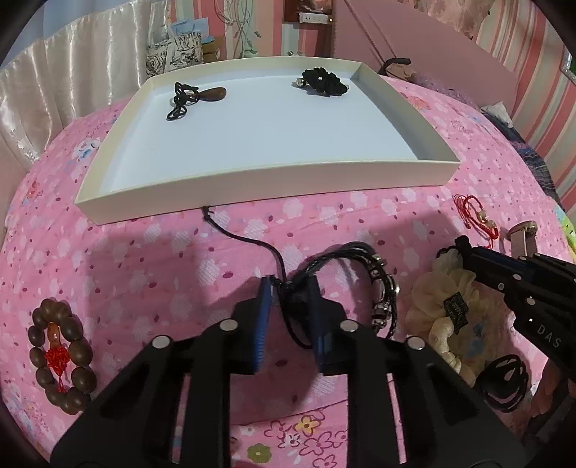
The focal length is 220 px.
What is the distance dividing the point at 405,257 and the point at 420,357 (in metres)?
0.097

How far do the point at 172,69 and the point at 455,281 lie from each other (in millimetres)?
898

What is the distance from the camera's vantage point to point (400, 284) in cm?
13.2

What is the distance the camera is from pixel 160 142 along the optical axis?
19.1 centimetres

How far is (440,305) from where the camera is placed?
0.362 ft

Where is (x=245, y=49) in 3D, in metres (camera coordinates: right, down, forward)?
(-0.219, -0.933, 0.855)

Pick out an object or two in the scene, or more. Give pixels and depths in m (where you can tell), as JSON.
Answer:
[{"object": "black cord", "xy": [201, 95]}, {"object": "white tray", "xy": [265, 183], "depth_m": 0.145}, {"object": "wooden bead bracelet", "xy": [59, 355]}, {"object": "black scrunchie", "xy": [323, 81], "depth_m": 0.249}]

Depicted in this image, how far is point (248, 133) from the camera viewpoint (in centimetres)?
19.9

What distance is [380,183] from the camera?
165mm

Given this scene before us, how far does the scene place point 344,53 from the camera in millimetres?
839

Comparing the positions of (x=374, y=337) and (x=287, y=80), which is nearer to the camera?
(x=374, y=337)

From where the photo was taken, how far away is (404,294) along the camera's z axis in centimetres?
12.8

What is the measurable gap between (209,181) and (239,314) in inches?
3.31

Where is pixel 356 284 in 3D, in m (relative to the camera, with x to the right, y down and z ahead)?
(0.043, 0.034, 0.132)

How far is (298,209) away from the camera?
15.8 centimetres

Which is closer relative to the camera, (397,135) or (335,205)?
(335,205)

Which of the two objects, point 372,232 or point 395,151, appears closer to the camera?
point 372,232

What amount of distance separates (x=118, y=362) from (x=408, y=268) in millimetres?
208
